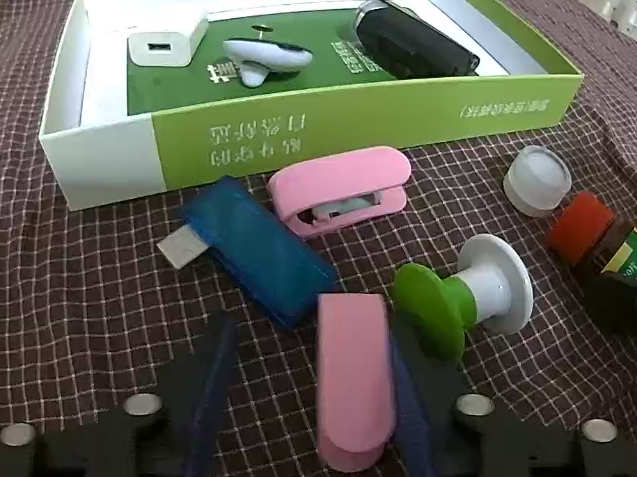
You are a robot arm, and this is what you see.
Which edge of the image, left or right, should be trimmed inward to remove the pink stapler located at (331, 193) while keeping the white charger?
right
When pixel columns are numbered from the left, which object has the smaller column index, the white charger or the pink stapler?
the white charger
